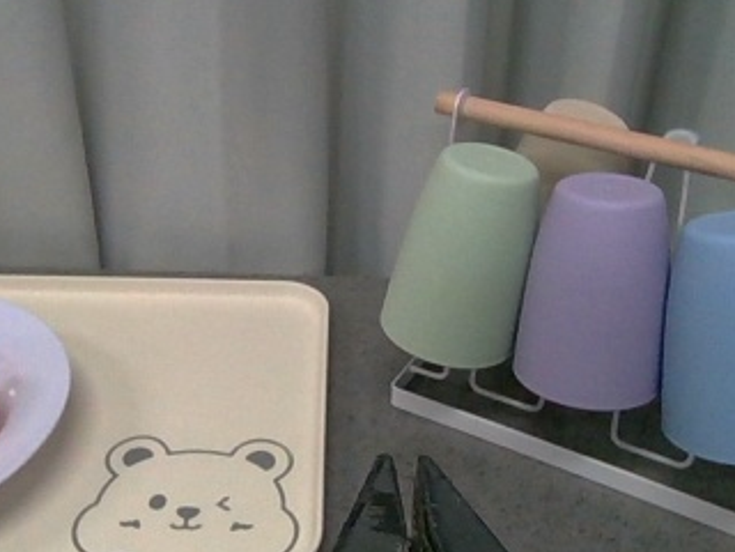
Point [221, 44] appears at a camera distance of 0.60 meters.
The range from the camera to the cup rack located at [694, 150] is 0.49 meters.
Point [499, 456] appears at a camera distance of 0.54 meters.
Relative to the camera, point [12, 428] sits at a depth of 0.49 meters.
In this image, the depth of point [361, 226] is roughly 0.71 meters.
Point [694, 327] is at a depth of 0.45 meters.
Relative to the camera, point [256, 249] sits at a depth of 0.69 meters.
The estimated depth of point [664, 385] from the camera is 0.47 meters.
